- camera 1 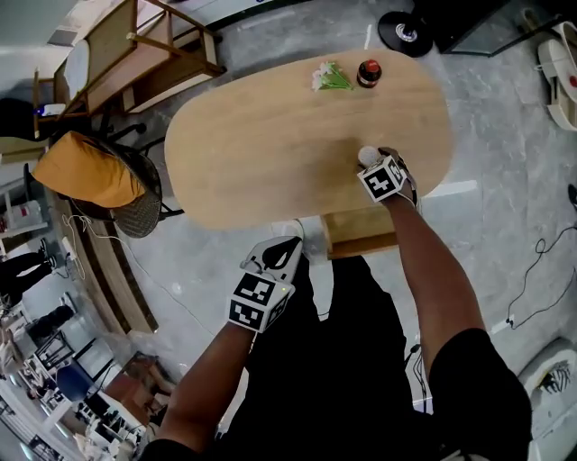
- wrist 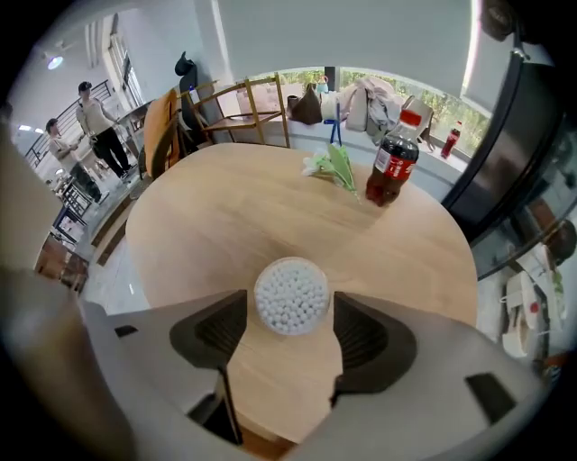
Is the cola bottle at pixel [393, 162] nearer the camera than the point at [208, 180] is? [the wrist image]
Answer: Yes
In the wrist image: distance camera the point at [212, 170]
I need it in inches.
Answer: 14.4
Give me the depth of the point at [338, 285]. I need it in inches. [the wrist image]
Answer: 6.4
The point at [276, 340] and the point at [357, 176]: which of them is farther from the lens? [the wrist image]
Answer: point at [357, 176]
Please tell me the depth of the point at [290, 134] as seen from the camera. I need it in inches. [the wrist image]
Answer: 34.9
